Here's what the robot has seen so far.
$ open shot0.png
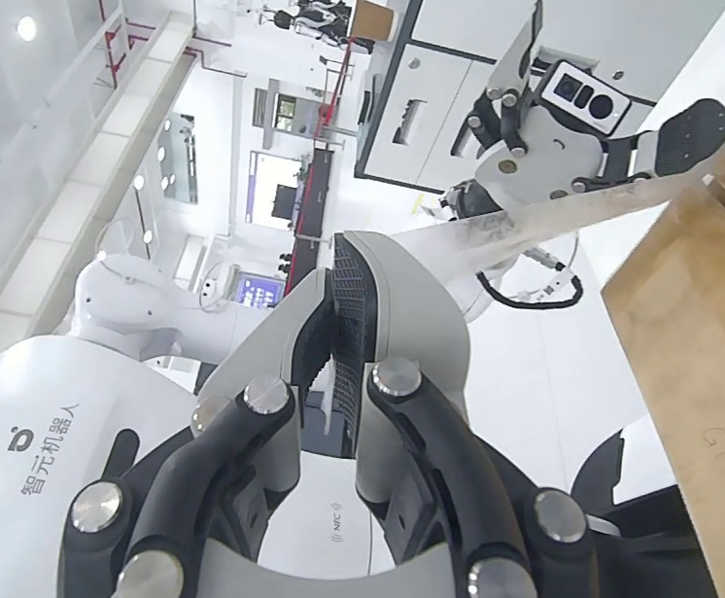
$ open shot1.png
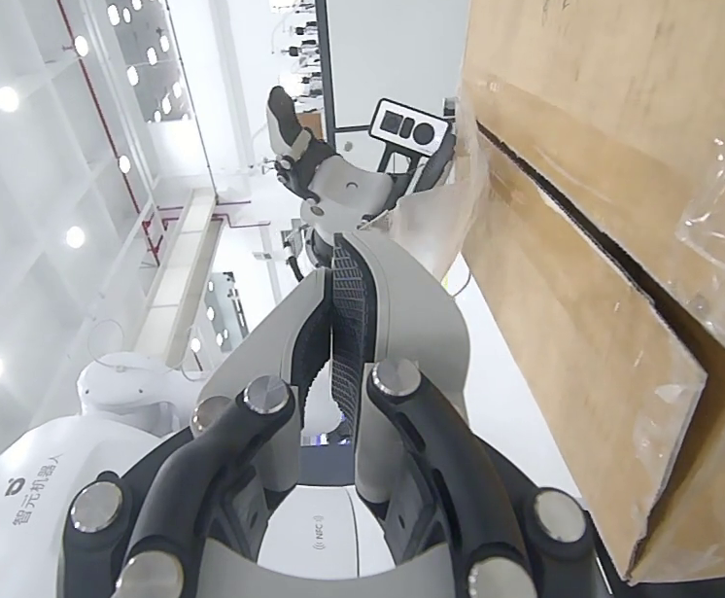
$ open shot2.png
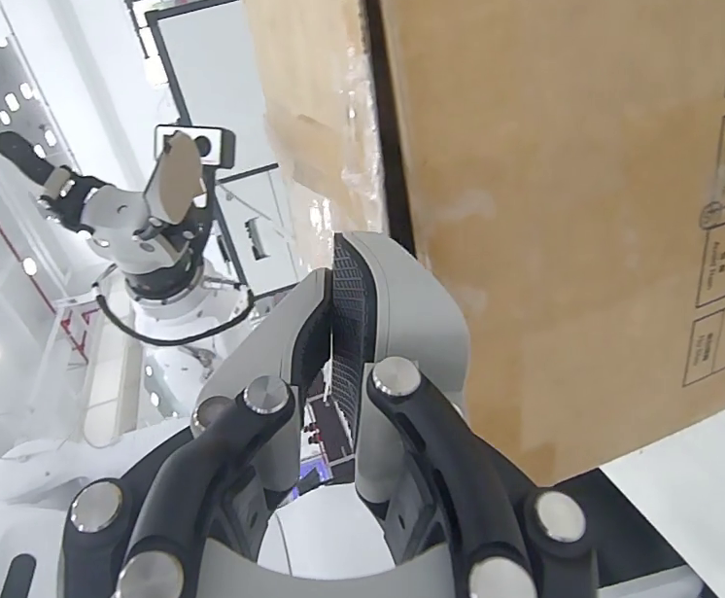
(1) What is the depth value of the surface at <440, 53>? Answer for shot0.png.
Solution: Around 31.8 inches.
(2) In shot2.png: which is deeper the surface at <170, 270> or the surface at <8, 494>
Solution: The surface at <8, 494>.
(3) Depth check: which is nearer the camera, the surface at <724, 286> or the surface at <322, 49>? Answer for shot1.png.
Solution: The surface at <724, 286>.
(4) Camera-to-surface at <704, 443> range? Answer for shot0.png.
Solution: Around 11.0 inches.
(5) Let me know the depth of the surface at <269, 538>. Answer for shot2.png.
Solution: Around 20.8 inches.
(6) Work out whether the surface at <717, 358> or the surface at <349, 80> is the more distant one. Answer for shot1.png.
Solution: The surface at <349, 80>.
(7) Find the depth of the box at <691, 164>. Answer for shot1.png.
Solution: Around 5.7 inches.
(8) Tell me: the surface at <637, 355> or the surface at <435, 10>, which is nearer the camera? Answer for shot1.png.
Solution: The surface at <637, 355>.
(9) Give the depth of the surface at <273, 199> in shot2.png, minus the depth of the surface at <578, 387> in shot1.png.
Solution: 33.0 inches.
